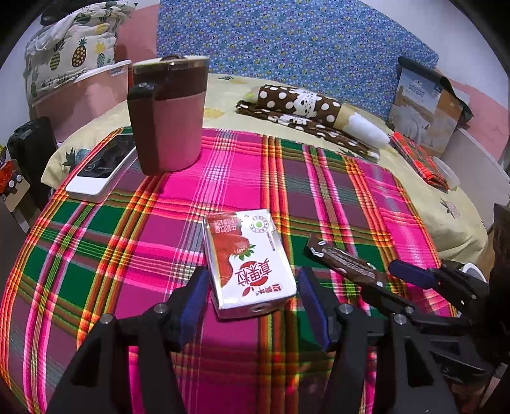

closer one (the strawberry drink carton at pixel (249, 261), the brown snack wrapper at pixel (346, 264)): The strawberry drink carton.
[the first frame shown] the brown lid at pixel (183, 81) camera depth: 14.3 cm.
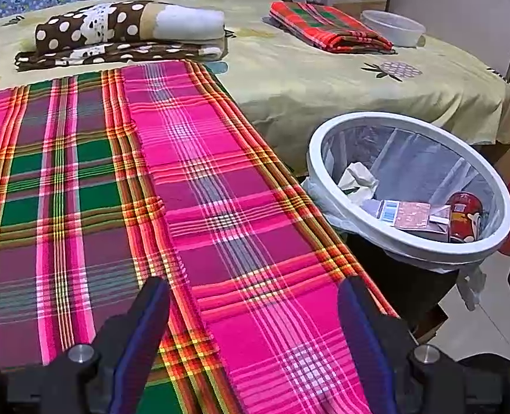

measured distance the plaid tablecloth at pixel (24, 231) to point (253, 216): 19.1 cm.
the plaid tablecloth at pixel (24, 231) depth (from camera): 24.9 cm.
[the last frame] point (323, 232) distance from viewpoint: 28.0 cm.
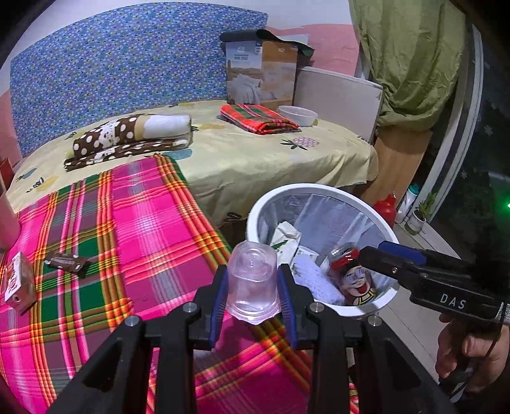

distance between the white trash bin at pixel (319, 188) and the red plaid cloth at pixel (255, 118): 60.3 cm.
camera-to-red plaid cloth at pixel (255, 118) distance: 78.5 cm.
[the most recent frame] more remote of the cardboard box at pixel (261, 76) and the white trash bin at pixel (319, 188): The cardboard box.
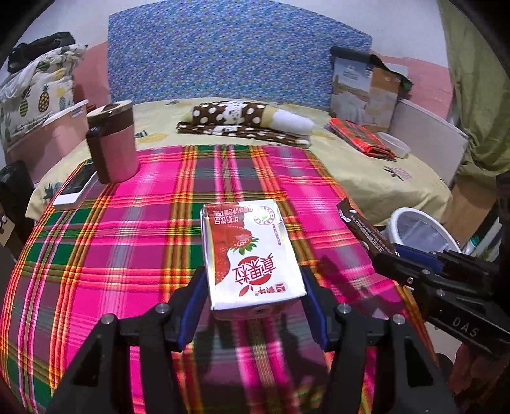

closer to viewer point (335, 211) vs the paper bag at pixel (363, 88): Point (335, 211).
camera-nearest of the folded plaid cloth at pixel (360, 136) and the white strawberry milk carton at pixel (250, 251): The white strawberry milk carton.
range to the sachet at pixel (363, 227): 14.4 cm.
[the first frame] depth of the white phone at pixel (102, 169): 18.8 cm.
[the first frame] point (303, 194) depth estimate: 22.9 cm.
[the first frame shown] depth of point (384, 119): 105.4 cm.
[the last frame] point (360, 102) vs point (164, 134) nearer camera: Point (164, 134).
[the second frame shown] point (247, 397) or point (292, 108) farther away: Point (292, 108).
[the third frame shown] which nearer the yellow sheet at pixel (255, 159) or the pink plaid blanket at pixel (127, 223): The pink plaid blanket.
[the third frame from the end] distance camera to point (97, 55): 70.0 cm.
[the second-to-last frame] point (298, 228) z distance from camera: 37.8 cm.
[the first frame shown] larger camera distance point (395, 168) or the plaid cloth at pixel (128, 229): Point (395, 168).
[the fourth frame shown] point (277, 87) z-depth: 113.5 cm.
